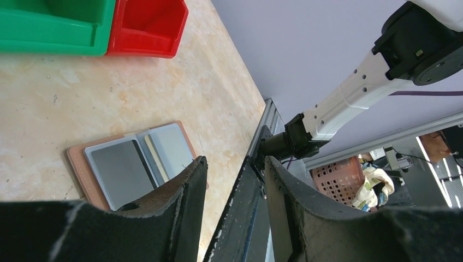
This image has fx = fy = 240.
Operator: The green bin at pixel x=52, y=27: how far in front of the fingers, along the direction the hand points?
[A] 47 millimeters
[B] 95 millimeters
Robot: [B] 95 millimeters
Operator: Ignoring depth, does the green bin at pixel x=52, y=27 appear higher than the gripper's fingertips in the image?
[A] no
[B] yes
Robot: [B] yes
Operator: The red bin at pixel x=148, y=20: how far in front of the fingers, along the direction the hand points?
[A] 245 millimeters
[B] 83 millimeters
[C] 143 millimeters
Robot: [A] 245 millimeters
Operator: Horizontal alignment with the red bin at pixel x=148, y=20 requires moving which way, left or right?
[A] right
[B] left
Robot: [B] left
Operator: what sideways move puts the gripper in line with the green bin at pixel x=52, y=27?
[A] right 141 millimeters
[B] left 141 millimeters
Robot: [B] left 141 millimeters
